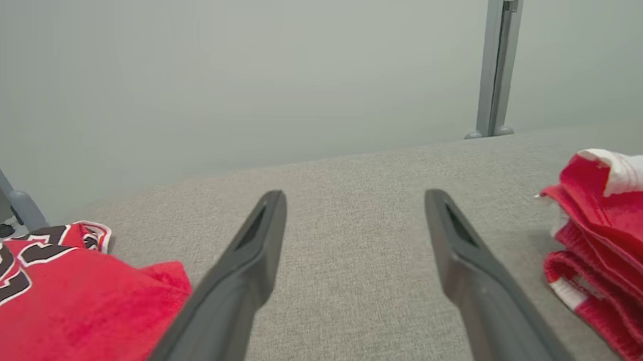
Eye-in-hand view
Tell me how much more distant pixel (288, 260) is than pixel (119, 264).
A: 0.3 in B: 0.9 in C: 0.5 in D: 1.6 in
D: 1.6 in

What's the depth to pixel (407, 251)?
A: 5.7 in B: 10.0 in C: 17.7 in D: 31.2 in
B: 10.0 in

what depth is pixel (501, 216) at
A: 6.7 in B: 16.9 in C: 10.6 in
C: 10.6 in

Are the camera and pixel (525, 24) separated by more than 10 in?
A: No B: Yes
B: Yes

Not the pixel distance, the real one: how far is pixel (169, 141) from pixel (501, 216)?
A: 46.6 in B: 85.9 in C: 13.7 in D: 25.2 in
D: 25.2 in

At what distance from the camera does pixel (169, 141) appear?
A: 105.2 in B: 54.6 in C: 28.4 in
C: 28.4 in

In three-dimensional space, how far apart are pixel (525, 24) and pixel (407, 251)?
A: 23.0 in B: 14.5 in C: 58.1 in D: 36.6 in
A: 23.0 in

